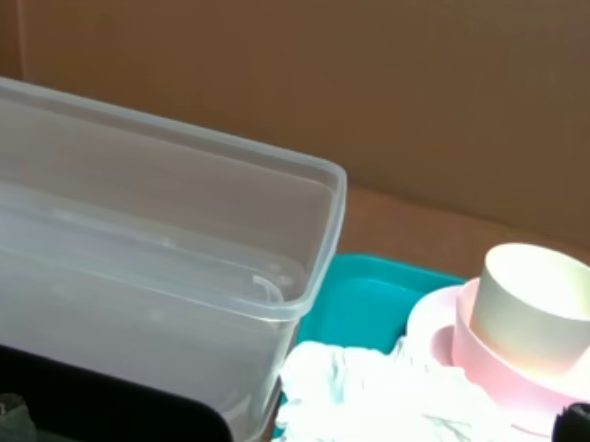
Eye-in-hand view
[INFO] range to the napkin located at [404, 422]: 26.7cm.
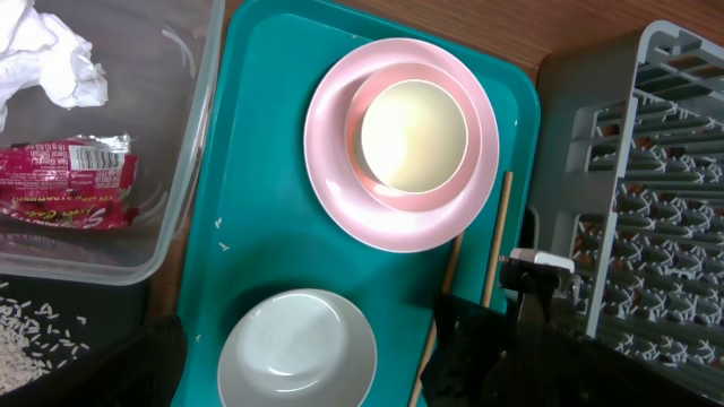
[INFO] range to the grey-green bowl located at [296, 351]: 31.8cm.
